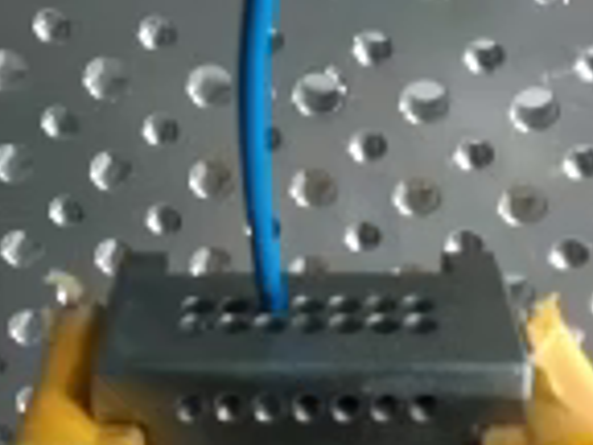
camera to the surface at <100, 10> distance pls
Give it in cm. Around 22.6 centimeters.
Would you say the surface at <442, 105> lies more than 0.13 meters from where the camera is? Yep
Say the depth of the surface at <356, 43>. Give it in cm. It's roughly 22.4 centimeters from the lens.
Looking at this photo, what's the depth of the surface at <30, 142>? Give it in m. That's 0.242 meters.
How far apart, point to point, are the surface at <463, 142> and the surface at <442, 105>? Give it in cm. Close to 0.9 centimeters.
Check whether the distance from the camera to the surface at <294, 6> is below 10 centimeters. Nope
